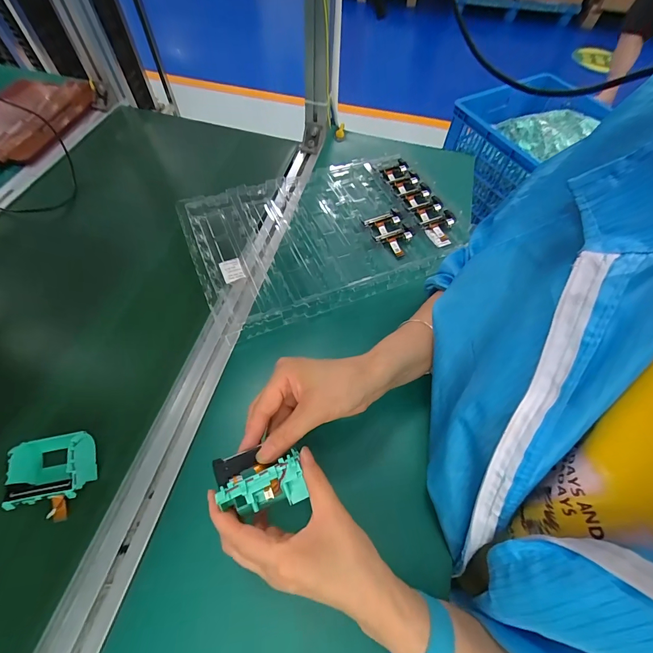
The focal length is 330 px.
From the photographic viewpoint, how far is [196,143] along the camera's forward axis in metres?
0.77

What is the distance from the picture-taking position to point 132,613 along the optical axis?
31.5 centimetres

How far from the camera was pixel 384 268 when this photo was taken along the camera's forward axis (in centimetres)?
52.1

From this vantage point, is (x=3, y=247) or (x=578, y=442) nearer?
(x=578, y=442)

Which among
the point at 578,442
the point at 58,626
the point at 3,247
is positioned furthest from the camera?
the point at 3,247

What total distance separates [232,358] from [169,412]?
0.10 meters

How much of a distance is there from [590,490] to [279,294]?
38.1 centimetres

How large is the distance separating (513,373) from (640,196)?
0.12 meters

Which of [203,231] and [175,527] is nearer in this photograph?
[175,527]

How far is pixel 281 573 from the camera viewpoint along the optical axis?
0.777ft

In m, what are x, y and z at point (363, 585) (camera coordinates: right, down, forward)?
(0.026, 0.186, 0.240)

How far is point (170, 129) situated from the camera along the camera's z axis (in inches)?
28.90

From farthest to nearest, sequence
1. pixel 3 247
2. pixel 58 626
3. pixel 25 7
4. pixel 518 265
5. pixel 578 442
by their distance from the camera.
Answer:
pixel 25 7
pixel 3 247
pixel 58 626
pixel 518 265
pixel 578 442

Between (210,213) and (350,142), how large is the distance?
32.0 cm

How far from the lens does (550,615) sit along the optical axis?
0.643ft

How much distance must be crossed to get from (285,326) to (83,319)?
34.8 centimetres

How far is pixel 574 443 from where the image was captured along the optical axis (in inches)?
7.31

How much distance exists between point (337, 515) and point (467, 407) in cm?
13.4

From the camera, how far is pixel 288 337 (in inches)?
18.59

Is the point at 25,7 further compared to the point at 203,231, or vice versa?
the point at 25,7

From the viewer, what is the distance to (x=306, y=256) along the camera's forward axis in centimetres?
52.7

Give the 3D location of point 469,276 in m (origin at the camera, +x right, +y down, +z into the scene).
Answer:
(0.131, -0.046, 0.306)

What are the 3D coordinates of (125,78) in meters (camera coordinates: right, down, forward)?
(-0.793, -0.976, 1.317)
